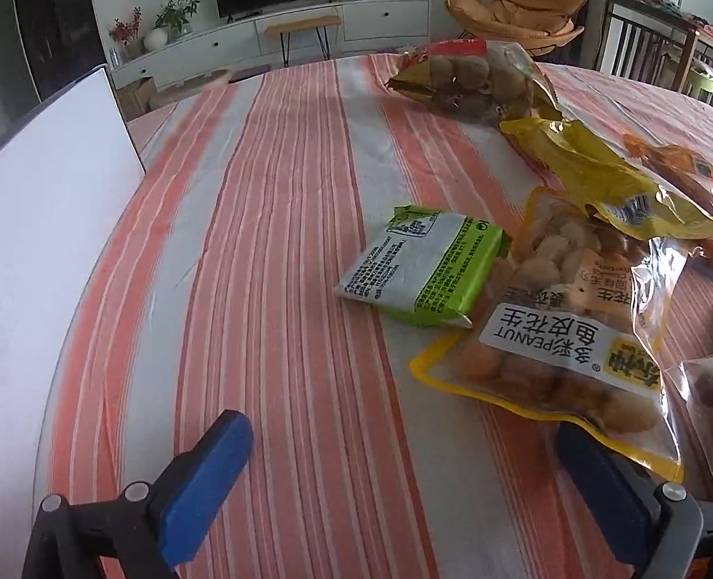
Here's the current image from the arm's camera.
In this image, the depth of the spot at pixel x=95, y=269 is roughly 18.0 cm.
A straight line from the spot at pixel x=207, y=171 to the spot at pixel x=196, y=425 would be 17.7 cm long.
The camera sees the spot at pixel x=256, y=216 at a depth of 18.6 cm.
